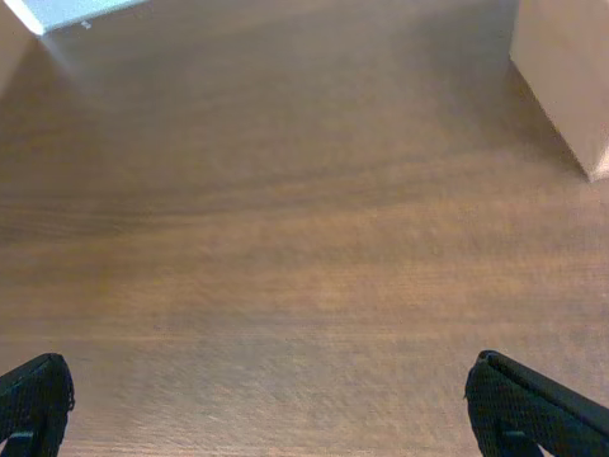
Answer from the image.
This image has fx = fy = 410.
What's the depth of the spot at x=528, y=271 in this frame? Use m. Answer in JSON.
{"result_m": 0.257}
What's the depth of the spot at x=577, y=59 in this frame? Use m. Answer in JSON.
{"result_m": 0.255}
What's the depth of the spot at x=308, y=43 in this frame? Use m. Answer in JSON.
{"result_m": 0.434}
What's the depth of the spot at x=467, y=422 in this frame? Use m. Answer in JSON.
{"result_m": 0.224}
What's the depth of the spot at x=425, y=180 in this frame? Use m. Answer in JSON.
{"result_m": 0.309}
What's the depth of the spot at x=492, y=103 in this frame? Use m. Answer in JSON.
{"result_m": 0.330}
